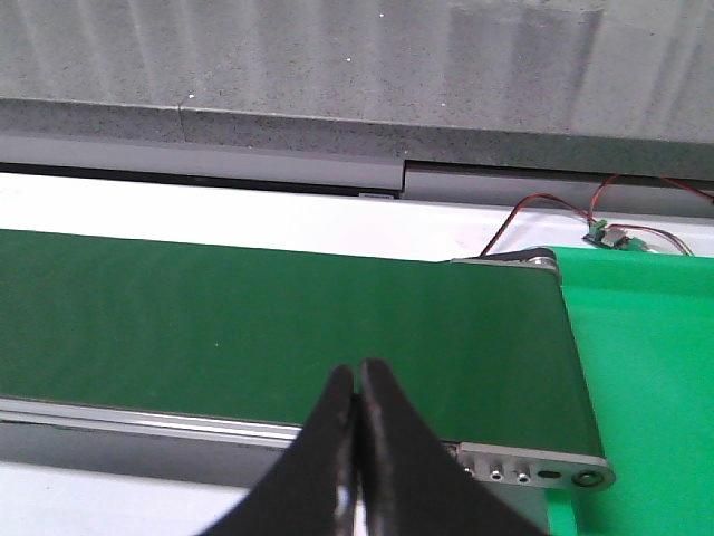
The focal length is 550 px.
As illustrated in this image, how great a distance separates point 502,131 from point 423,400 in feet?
0.982

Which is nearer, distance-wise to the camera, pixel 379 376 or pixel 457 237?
pixel 379 376

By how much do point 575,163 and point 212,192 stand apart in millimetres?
369

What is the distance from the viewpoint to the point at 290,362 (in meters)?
0.333

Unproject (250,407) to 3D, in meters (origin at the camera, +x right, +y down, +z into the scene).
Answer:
(-0.058, 0.085, 0.309)

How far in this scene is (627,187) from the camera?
1.828 ft

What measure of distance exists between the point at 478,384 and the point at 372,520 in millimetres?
247

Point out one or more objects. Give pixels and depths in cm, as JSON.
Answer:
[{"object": "belt", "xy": [280, 324], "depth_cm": 35.7}, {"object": "small circuit board", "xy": [608, 233], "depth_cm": 52.5}]

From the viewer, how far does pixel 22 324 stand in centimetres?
35.3

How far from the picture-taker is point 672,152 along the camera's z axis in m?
0.508

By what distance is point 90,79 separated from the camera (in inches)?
23.18

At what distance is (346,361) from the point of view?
33.4 cm

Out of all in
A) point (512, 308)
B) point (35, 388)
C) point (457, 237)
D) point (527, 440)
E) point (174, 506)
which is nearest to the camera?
point (527, 440)

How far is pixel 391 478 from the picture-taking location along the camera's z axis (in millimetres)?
72

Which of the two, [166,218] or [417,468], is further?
[166,218]

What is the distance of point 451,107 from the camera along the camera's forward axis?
552 mm

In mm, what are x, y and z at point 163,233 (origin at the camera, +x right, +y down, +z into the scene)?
(-186, -21, 538)

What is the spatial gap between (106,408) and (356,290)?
0.169 meters
